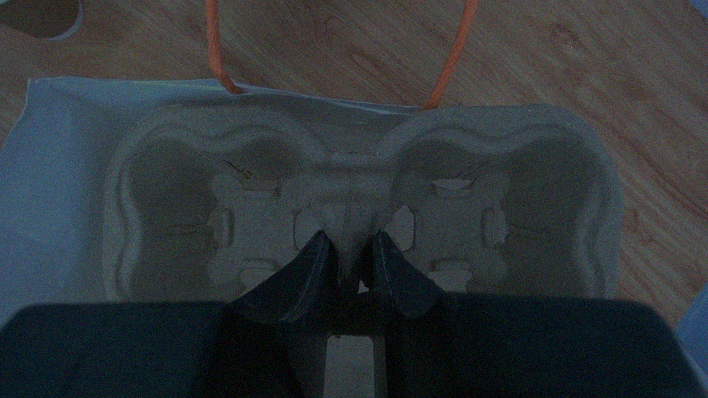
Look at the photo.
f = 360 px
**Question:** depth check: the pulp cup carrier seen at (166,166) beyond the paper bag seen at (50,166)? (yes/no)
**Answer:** No

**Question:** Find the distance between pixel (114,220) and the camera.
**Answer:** 5.7 inches

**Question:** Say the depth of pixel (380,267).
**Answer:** 4.0 inches

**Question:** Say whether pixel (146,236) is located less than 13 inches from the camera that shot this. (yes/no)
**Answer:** Yes

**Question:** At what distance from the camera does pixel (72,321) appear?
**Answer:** 1.3 inches

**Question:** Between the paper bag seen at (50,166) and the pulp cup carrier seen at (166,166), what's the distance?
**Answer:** 10.0 inches

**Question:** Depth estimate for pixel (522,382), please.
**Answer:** 1.2 inches

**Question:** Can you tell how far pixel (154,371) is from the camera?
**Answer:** 1.2 inches

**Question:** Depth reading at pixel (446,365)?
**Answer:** 1.3 inches

